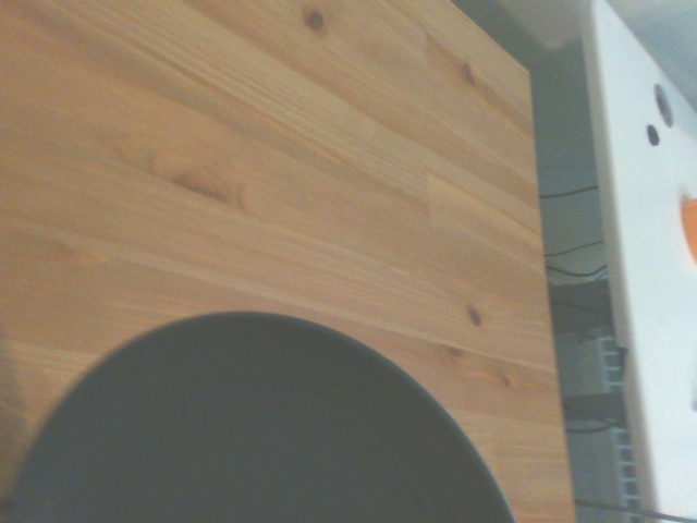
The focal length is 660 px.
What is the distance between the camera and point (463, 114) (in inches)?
22.75

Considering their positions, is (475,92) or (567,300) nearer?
(475,92)

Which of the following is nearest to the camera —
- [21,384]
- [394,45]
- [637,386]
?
[21,384]

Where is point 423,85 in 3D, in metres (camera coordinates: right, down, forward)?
(0.063, -0.150, 0.539)

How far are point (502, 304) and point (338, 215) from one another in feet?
0.658

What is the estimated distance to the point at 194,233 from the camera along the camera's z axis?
1.144ft

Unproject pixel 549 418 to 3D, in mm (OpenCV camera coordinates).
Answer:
(178, 131, 578)

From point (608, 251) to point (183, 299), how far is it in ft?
1.867

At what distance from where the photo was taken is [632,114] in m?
0.867

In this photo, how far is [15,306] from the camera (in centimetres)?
27.8

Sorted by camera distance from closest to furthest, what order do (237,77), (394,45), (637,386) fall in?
1. (237,77)
2. (394,45)
3. (637,386)

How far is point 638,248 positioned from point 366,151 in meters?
0.459

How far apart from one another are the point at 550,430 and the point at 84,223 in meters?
0.431

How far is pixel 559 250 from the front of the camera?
144.5 centimetres

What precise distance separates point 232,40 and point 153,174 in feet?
0.357

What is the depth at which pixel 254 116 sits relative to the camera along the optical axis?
0.395 m

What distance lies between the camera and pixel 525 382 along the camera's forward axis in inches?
22.10

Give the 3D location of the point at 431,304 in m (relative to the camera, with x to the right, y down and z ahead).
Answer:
(0.064, 0.026, 0.490)

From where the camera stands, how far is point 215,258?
35.6 centimetres

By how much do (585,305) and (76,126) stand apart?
0.705 metres

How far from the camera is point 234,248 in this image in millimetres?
366

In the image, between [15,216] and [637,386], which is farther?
[637,386]
